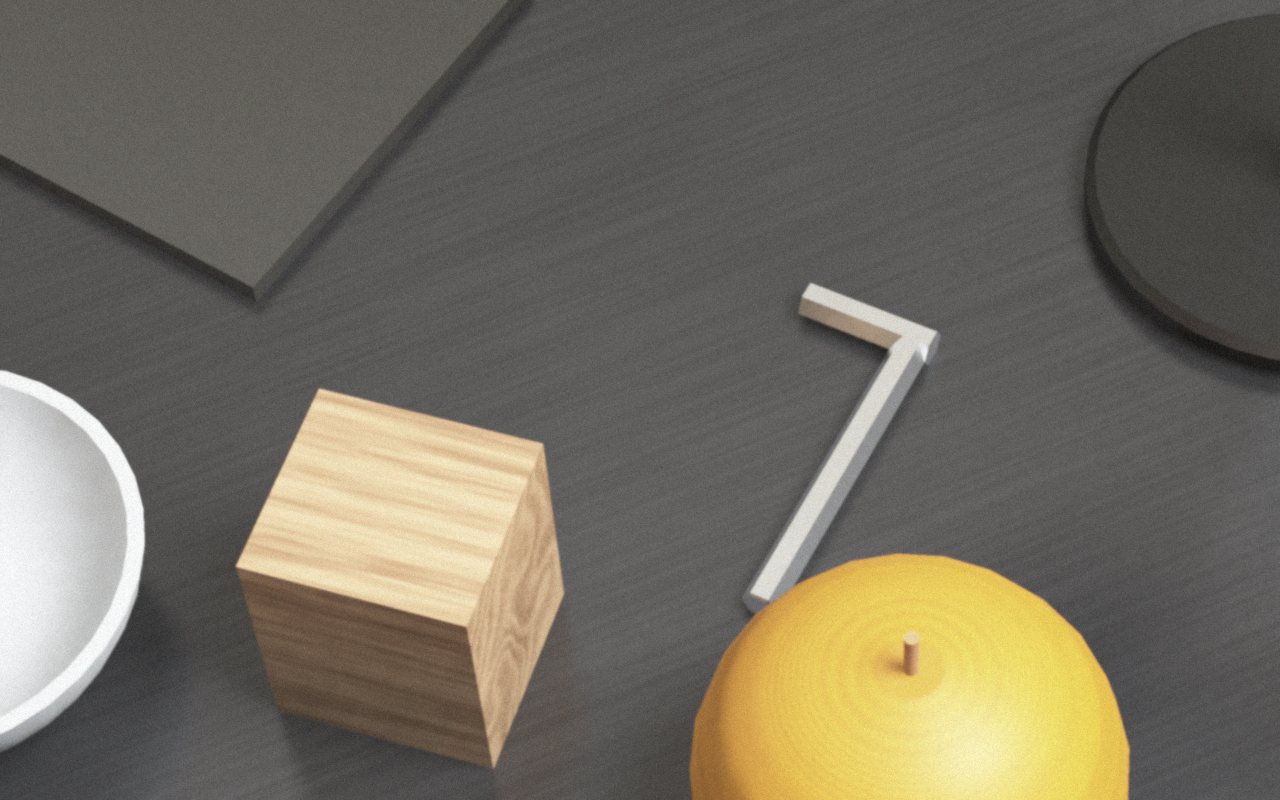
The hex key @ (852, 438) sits 65 cm from the camera.
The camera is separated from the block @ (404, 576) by 58 cm.
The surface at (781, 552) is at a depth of 63 cm.
